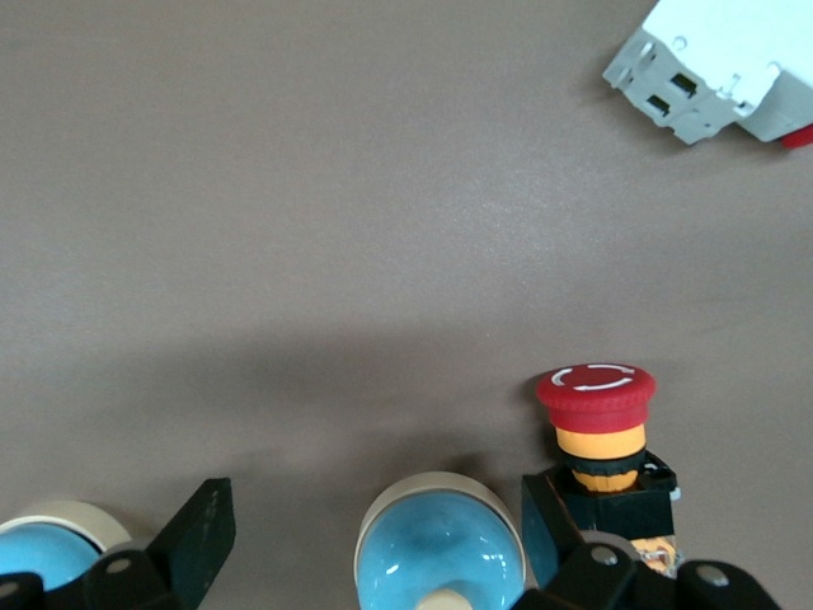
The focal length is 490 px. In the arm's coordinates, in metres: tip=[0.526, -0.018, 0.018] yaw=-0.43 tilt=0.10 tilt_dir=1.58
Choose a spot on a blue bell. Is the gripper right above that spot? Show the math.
Blue bell: pixel (440, 542)
Spot straight below the gripper: (383, 460)
Offset right in the image ~ 0.022 m
Offset up in the image ~ -0.016 m
Image right, in the arm's axes = (cos(yaw), sin(yaw)) = (cos(-0.43), sin(-0.43)) = (0.909, -0.417)
Image up, in the arm's axes = (-sin(yaw), cos(yaw)) = (0.417, 0.909)
Move = offset right * image right + offset up * image up = 0.022 * (0.909, -0.417) + (-0.016) * (0.417, 0.909) = (0.013, -0.024) m
New position = tip + move = (0.526, -0.018) + (0.013, -0.024) = (0.539, -0.042) m
Distance to move = sqrt(0.013**2 + (-0.024)**2) = 0.027 m
Lined up (within 0.02 m)? 0.027 >= 0.02, so no
